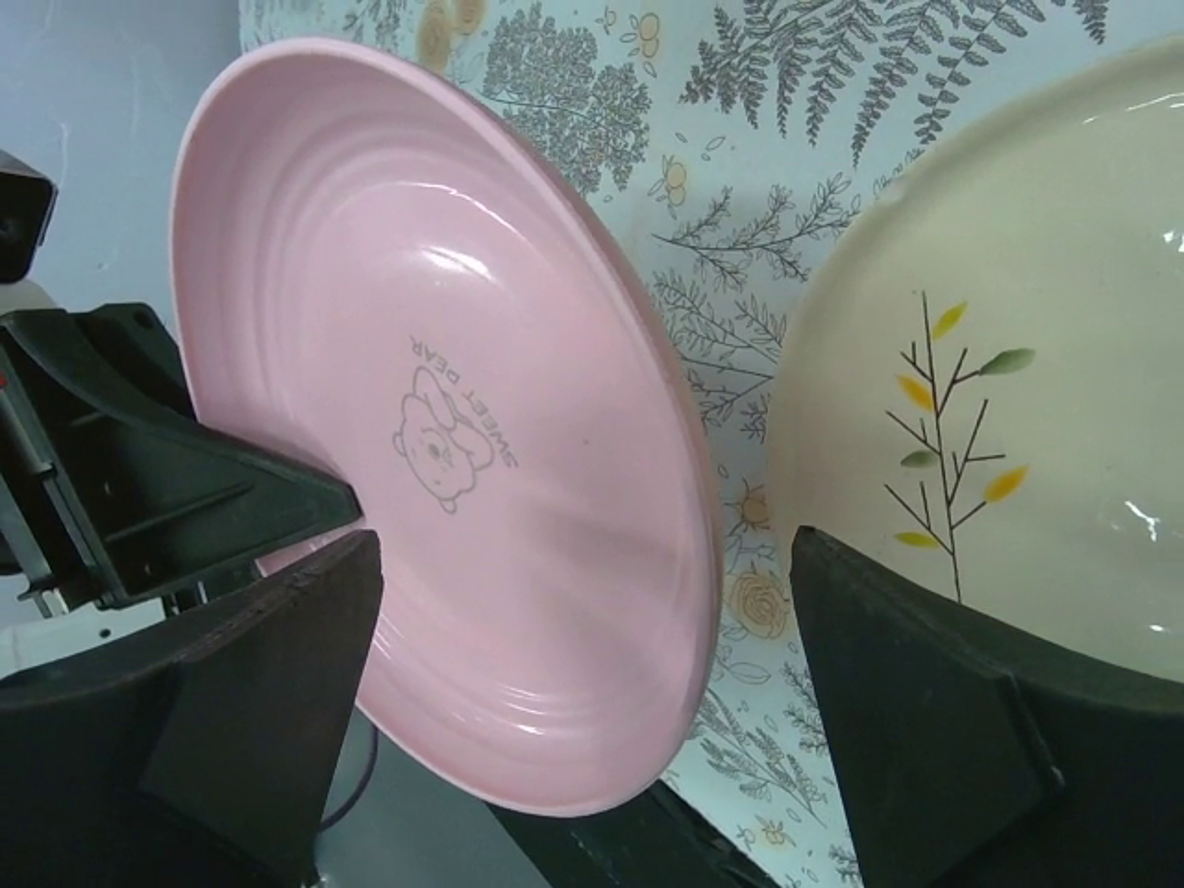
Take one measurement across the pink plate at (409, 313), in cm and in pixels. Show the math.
True span ≈ 17.9 cm
Edge pixels: (255, 50), (656, 776)
Span in pixels = √((656 - 255)² + (776 - 50)²) = 829 px
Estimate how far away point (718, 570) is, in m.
0.131
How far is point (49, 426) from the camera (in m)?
0.224
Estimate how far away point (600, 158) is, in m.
0.316
